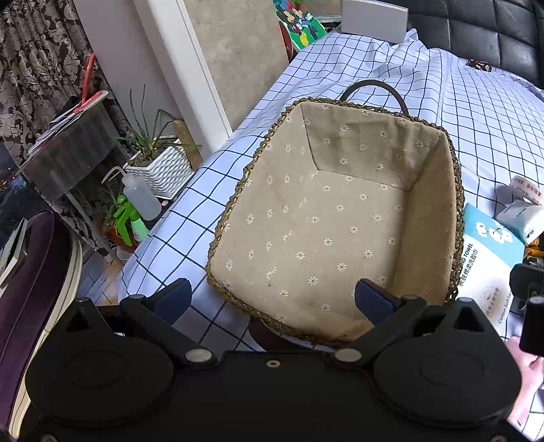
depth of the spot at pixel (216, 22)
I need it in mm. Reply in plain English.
Close to 409 millimeters.
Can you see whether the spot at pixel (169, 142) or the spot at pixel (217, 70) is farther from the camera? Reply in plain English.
The farther one is the spot at pixel (169, 142).
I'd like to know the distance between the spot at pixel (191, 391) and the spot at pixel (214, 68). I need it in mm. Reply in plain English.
Just about 550 millimeters.
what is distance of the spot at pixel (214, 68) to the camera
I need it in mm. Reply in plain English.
I'd say 451 millimeters.
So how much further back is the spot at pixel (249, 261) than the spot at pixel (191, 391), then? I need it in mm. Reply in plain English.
176 millimeters, approximately.
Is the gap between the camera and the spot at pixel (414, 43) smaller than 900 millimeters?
Yep.
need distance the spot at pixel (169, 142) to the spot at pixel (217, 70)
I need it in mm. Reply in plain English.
I get 212 millimeters.
